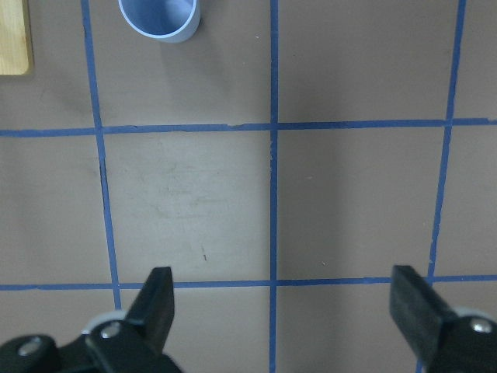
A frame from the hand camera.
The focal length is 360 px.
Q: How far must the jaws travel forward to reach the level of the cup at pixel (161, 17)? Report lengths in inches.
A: The cup at pixel (161, 17): 13.4 in.
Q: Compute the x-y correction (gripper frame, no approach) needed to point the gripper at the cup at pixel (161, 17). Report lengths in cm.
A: Shift 13.6 cm left and 18.4 cm up.
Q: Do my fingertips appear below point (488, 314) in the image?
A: No.
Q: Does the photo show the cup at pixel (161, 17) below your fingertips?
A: No.
